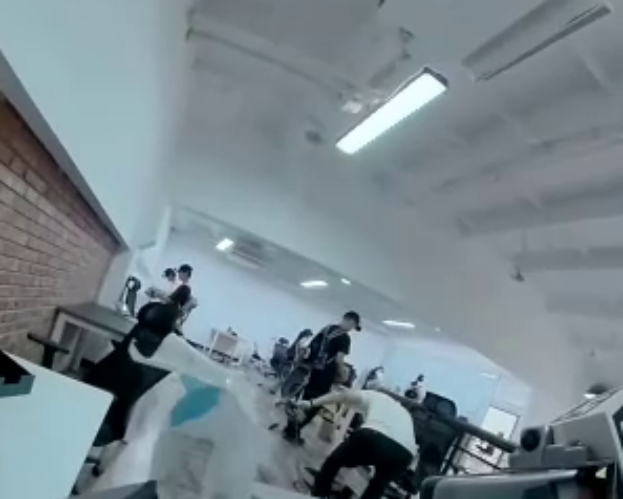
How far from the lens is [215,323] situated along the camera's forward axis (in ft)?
15.096

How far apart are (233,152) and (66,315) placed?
2621 millimetres

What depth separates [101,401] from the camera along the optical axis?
0.610 metres

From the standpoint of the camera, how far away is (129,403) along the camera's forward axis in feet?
3.620

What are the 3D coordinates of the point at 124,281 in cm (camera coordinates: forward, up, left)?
(297.3, -27.9, 194.3)

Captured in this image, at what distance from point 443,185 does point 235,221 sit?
2.385 metres

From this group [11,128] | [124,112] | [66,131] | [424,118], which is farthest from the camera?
[424,118]

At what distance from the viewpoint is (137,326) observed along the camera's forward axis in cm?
152.5

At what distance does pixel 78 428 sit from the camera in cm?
42.9

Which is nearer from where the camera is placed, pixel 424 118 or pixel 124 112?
pixel 124 112

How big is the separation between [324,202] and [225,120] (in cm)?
144.9

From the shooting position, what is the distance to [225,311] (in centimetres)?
468.8

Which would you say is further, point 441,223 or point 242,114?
point 441,223

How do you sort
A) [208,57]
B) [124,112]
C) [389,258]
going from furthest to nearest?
1. [389,258]
2. [208,57]
3. [124,112]

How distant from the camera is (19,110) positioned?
644 mm

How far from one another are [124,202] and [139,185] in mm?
363

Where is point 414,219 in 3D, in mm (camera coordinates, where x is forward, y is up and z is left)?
(4497, 412, -1340)

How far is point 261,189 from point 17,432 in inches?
138.82

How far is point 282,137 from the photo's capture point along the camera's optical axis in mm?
3634

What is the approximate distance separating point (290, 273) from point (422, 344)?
2491 mm

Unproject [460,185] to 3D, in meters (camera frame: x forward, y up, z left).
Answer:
(3.799, 0.736, -1.665)

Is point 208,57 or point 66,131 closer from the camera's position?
point 66,131

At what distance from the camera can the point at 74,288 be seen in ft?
6.068
